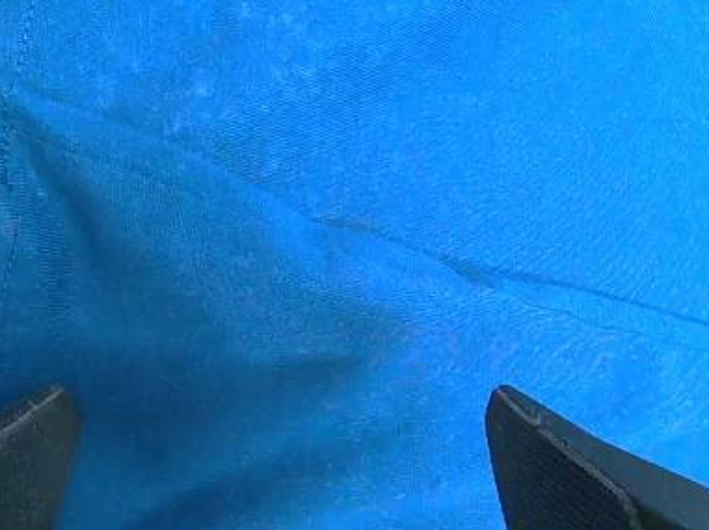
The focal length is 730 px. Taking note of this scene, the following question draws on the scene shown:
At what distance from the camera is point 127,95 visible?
0.14 meters

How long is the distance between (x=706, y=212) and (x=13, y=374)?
8.17 inches

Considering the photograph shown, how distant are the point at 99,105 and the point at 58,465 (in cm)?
7.0

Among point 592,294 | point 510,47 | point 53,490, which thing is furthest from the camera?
point 592,294

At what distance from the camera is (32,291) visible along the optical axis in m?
0.14

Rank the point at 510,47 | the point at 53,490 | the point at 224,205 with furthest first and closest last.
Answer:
the point at 510,47, the point at 224,205, the point at 53,490

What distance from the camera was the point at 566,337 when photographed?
20.7cm

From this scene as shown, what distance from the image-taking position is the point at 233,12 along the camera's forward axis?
0.504ft

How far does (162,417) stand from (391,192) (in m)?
0.07

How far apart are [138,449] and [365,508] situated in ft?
0.20

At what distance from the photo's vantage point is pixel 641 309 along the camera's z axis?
0.22m

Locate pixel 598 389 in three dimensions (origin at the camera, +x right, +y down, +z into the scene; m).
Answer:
(0.071, 0.037, 0.216)

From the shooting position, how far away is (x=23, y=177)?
0.14m

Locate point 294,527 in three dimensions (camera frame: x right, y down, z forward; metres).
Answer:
(-0.014, 0.062, 0.169)

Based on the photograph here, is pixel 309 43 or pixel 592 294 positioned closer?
pixel 309 43

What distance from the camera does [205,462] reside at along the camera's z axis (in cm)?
16.0

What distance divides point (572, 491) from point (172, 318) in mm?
88

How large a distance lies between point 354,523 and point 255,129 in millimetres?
98

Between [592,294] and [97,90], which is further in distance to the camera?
[592,294]

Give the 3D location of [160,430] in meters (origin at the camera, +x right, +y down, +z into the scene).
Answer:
(-0.042, 0.036, 0.155)

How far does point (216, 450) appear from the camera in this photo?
16.1 cm

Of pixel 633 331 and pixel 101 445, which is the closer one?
pixel 101 445

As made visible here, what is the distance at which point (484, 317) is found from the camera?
190 millimetres
